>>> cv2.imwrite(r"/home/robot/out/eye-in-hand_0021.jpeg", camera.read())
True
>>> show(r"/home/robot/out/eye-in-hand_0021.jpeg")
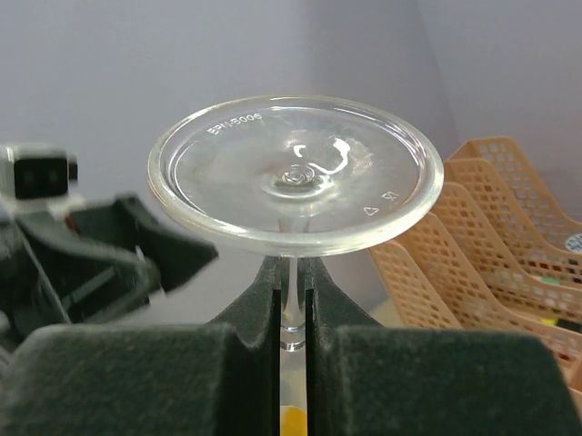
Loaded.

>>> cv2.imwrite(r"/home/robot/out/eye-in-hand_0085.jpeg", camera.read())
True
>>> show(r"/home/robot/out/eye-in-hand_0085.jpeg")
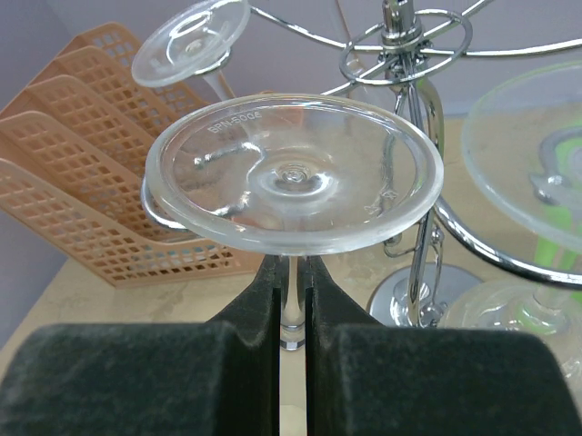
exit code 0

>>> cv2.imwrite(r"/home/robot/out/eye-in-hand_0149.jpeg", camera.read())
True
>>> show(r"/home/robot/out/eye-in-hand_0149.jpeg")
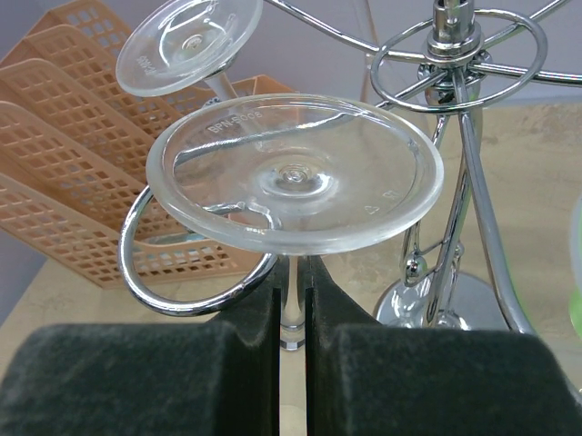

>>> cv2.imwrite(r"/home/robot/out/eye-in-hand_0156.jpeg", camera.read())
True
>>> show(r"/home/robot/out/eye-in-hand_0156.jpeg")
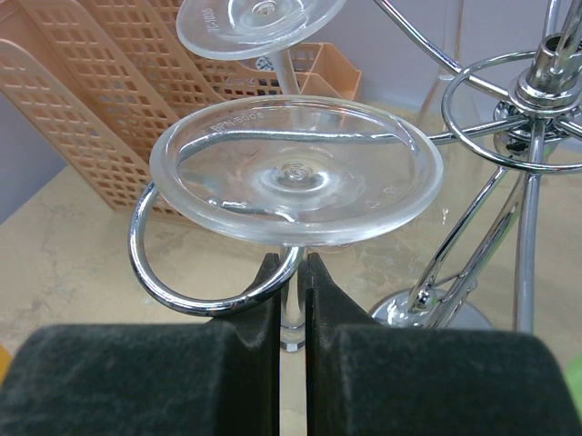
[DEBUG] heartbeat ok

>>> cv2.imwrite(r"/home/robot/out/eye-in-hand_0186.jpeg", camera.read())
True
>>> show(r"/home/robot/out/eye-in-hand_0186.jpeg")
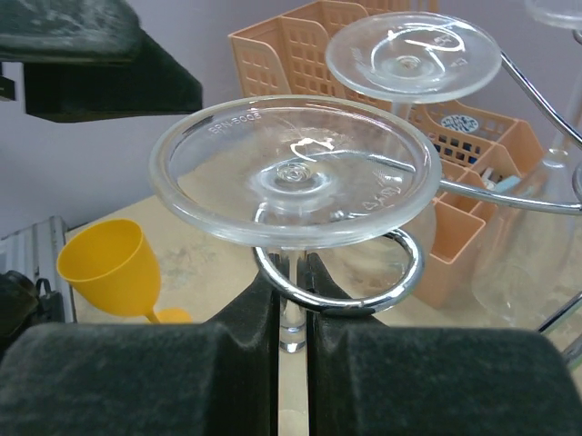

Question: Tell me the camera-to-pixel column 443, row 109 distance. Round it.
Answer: Looks like 0.62 meters.

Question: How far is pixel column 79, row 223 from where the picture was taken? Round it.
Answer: 0.68 meters.

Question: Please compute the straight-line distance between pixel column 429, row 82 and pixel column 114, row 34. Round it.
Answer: 0.11 meters or so.

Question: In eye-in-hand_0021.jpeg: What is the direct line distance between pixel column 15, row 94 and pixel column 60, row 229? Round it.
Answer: Estimated: 0.46 meters.

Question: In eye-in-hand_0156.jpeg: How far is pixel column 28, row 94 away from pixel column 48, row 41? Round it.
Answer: About 0.08 meters apart.

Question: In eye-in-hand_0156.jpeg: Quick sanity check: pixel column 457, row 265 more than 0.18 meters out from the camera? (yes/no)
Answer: yes

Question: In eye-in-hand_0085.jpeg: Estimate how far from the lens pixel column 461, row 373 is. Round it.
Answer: It's roughly 0.03 meters from the lens.

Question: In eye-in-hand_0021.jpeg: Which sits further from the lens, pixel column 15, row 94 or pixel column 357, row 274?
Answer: It's pixel column 357, row 274.

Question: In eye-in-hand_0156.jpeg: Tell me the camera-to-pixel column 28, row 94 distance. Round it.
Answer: Maybe 0.36 meters.

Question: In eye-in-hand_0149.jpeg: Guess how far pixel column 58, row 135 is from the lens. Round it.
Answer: The camera is 0.40 meters from pixel column 58, row 135.

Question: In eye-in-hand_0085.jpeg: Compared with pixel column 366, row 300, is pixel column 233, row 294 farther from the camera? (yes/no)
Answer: yes

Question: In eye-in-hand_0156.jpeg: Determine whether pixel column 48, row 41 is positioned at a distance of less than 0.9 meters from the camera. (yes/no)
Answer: yes

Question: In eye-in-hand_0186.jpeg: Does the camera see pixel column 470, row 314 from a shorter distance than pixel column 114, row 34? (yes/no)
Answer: no

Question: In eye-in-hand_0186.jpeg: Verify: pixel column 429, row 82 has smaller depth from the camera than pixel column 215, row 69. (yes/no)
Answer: yes

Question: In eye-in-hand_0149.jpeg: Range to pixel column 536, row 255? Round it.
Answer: Its depth is about 0.39 meters.

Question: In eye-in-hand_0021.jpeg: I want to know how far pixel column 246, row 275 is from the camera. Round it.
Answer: Estimated at 0.74 meters.

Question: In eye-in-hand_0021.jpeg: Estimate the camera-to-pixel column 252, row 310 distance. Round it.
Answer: 0.09 meters from the camera.

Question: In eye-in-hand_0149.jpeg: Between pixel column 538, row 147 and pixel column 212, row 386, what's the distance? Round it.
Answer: Around 0.56 meters, point to point.

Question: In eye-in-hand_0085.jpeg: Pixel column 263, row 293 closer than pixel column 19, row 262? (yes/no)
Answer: yes

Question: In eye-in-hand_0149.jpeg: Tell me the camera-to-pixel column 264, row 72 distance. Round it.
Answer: The depth is 0.62 meters.

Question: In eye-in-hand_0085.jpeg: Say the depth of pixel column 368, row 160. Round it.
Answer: Maybe 0.15 meters.

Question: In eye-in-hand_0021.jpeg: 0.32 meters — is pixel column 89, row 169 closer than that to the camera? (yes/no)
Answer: no

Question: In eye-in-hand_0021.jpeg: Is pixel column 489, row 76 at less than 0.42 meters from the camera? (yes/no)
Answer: no

